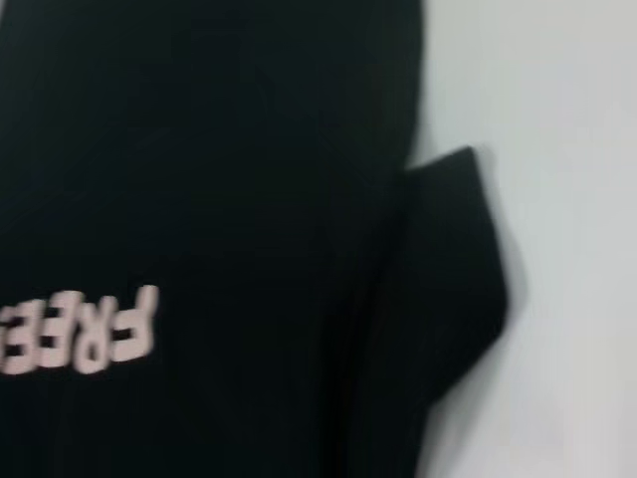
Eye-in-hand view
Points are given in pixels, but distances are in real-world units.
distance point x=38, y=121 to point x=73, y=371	27 cm
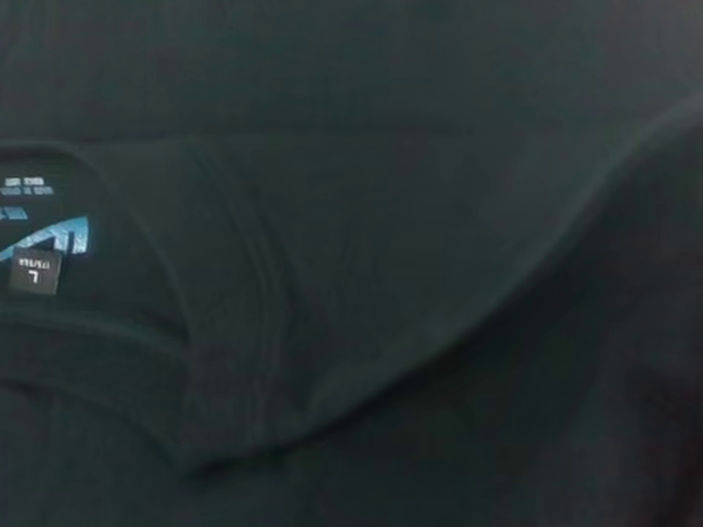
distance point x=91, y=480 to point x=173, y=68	13 cm
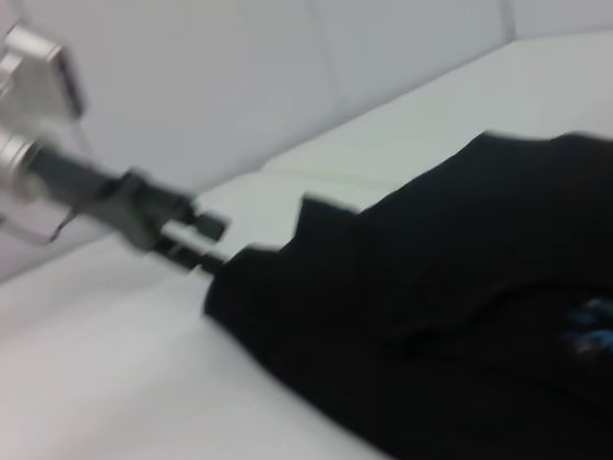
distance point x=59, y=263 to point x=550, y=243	57 cm
